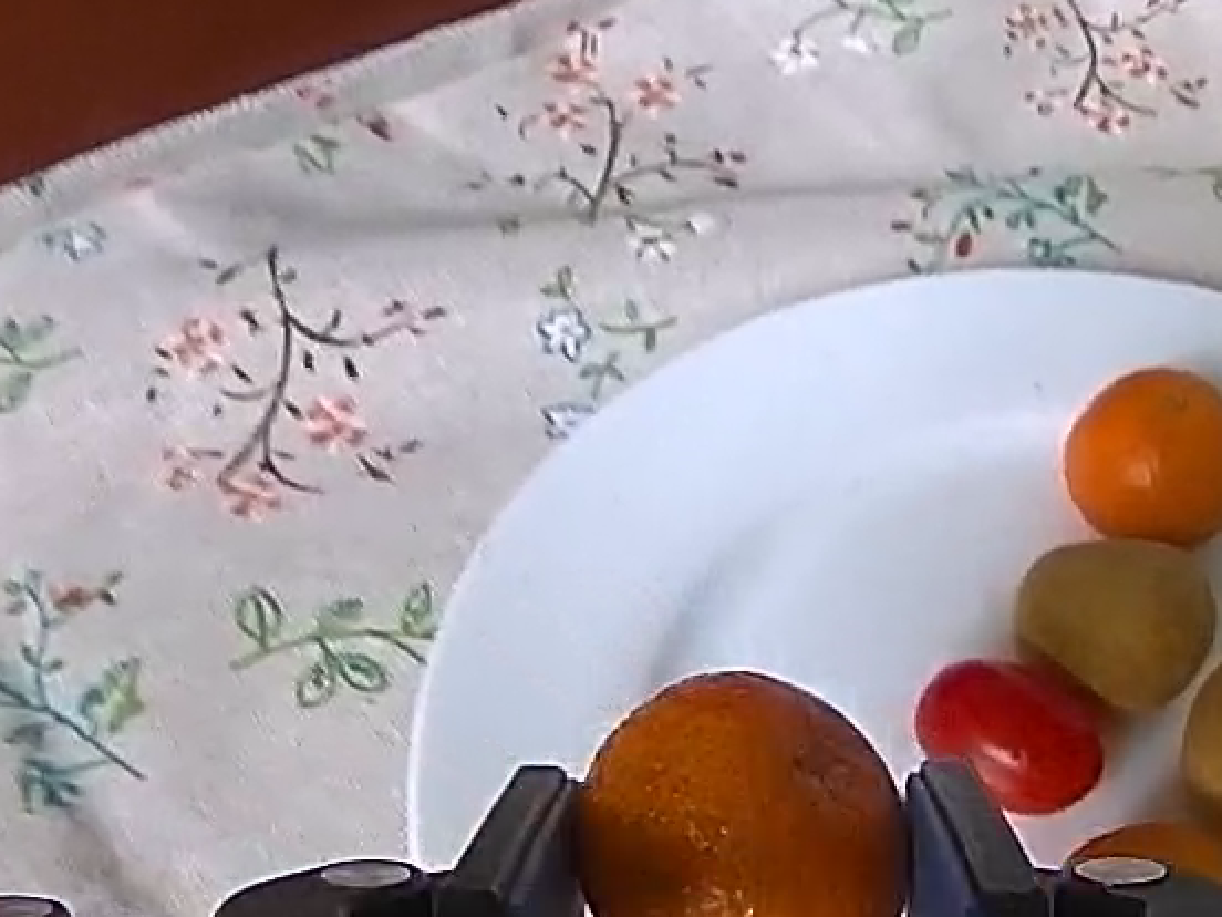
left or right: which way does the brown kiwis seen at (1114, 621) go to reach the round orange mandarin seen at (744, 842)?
left
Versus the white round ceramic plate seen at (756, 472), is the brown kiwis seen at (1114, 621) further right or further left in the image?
right
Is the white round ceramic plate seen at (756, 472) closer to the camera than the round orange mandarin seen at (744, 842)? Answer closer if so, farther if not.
farther
